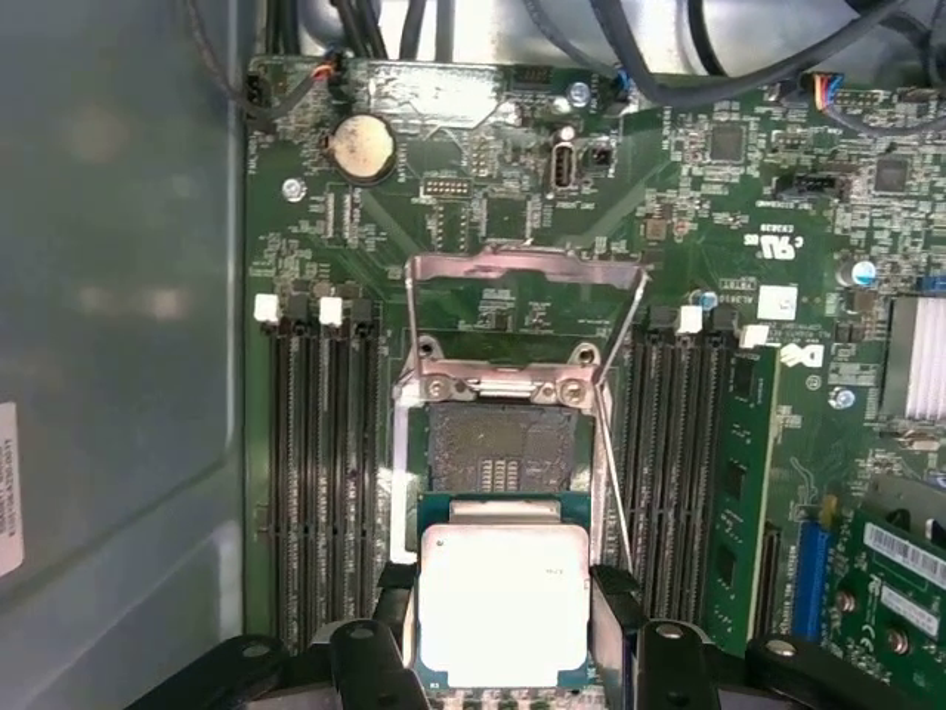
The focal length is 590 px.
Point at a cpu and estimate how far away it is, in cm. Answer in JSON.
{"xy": [500, 586], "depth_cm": 14.1}
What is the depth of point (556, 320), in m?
0.20
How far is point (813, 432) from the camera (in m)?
0.21
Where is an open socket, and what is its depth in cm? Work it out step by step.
Position in the image: (503, 444)
Edges: (426, 448), (591, 448)
Size in the image = 591 − 426 = 165 px
True size ≈ 5.9 cm
Distance = focal length × true size / size in the image = 590 × 5.9 / 165 = 21.1 cm
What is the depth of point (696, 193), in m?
0.20
